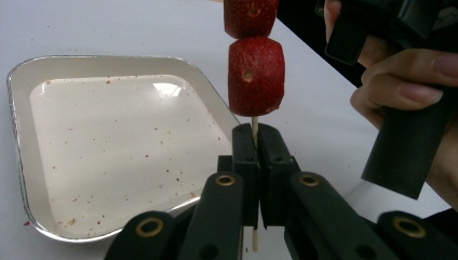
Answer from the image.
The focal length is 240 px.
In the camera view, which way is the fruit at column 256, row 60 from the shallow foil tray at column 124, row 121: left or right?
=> Right.
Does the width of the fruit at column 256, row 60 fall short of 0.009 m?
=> No.
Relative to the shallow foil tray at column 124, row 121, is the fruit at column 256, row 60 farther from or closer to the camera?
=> Closer.
